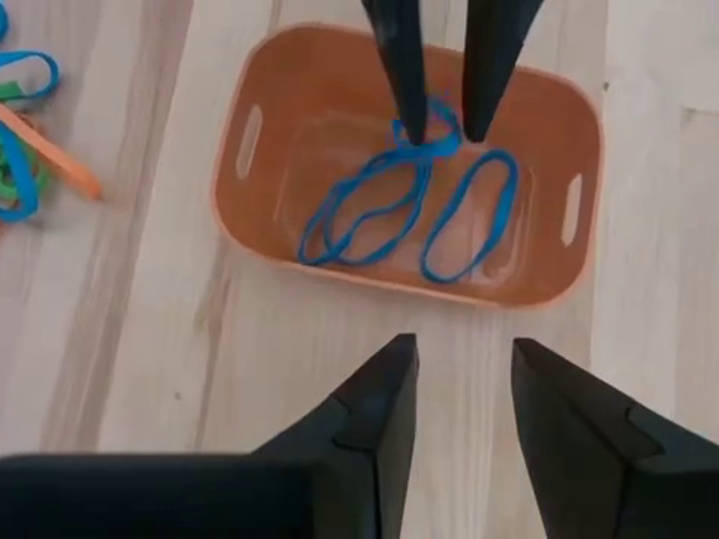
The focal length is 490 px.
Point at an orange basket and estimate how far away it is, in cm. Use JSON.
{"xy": [312, 113], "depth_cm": 25.0}
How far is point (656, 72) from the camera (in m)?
0.281
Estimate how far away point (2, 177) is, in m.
0.232
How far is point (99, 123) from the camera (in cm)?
24.9
